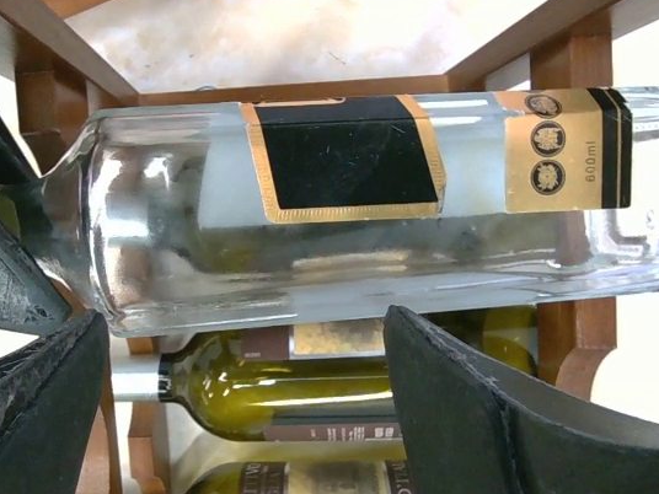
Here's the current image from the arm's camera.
In this image, the depth of the point at (357, 21) is roughly 13.6 in.
The direct distance between the point at (26, 221) and the point at (221, 219) works out to 2.8 in.
Comparing the point at (525, 393) and the point at (135, 365), the smaller distance from the camera belongs to the point at (525, 393).
Relative to the camera, the point at (26, 221) sits at a depth of 6.6 in.
The camera's distance to the point at (582, 479) comes out to 2.5 in.
